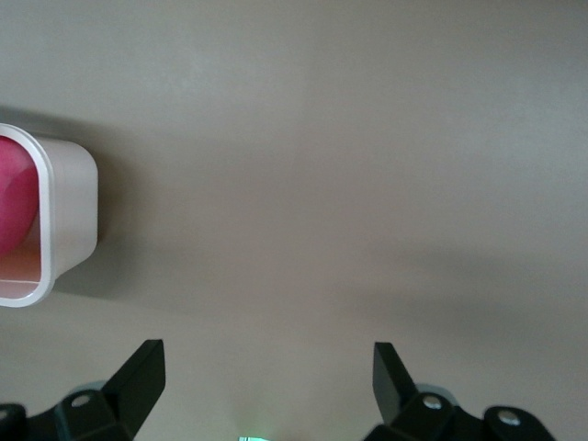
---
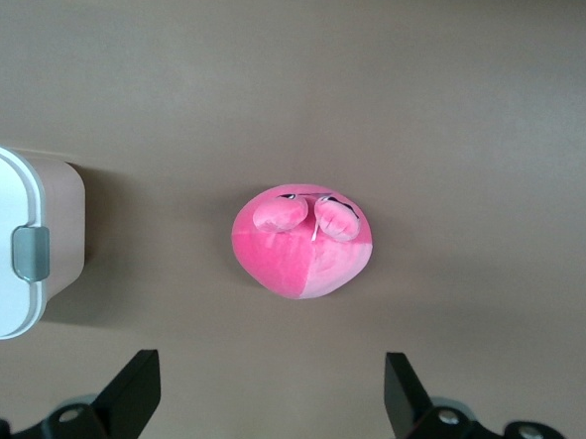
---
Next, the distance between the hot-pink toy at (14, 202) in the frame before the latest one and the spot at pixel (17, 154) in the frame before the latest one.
7.0 centimetres

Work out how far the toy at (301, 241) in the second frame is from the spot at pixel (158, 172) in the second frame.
27.1 centimetres

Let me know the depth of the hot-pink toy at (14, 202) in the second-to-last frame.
48.4 centimetres

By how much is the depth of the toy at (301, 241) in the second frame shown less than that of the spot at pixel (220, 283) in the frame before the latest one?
15.1 centimetres

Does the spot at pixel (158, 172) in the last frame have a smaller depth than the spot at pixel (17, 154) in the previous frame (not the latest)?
nope

